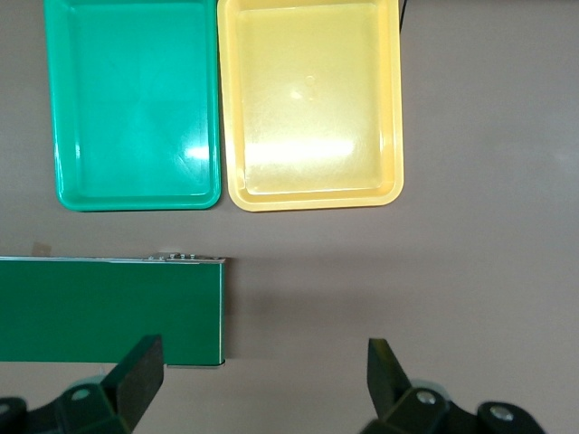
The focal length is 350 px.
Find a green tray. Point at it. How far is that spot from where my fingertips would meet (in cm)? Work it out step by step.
Where the fingertips would meet: pixel (268, 345), depth ≈ 16.4 cm
Green tray: pixel (133, 62), depth ≈ 54.1 cm
Ahead = object depth - fingertip depth = 54.1 - 16.4 = 37.7 cm
Right of the fingertips ≈ -23.6 cm
Down from the fingertips ≈ -30.2 cm
Distance = √(ahead² + right² + down²) = √(37.7² + (-23.6)² + (-30.2)²) = 53.8 cm
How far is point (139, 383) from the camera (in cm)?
12.7
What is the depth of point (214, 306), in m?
0.501
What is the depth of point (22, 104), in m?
0.545
